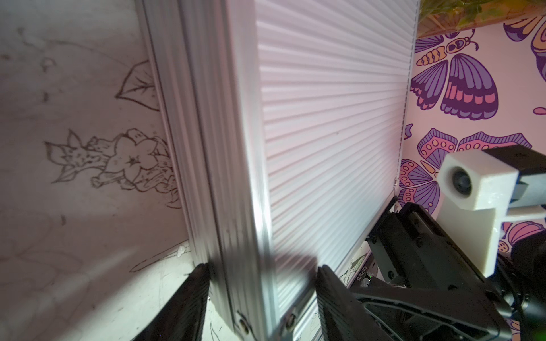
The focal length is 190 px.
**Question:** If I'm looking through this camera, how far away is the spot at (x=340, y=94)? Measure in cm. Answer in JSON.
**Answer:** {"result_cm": 7.9}

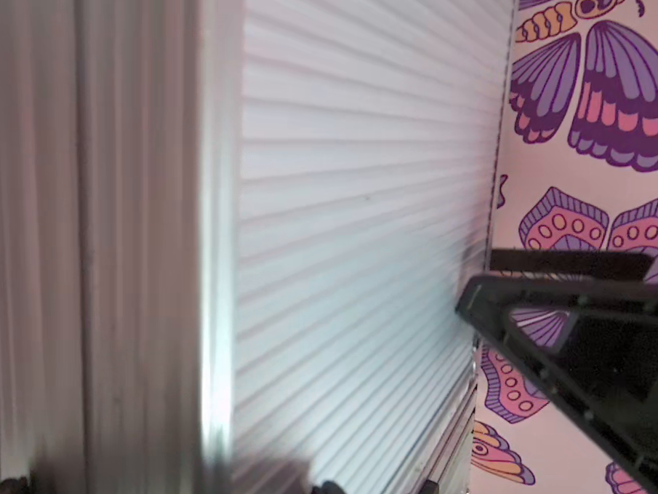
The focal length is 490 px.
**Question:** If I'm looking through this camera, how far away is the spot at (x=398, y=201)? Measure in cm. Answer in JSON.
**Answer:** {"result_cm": 12.0}

